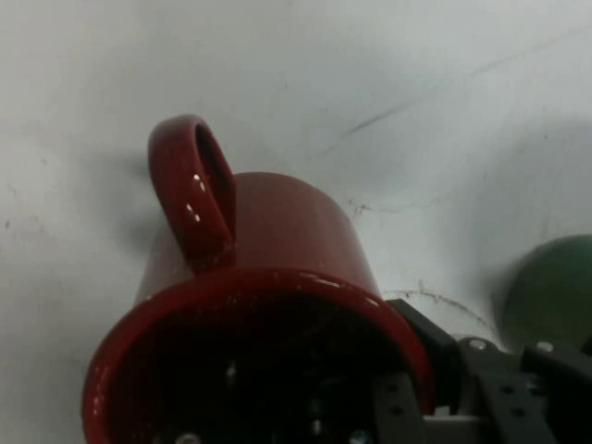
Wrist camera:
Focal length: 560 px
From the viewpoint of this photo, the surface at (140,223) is 10.2 in away.
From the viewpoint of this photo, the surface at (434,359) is 5.3 in away.
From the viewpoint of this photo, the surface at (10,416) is 11.2 in away.
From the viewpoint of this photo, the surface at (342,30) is 9.3 in away.
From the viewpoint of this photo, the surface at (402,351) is 4.9 in away.
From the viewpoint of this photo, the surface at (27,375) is 11.0 in away.
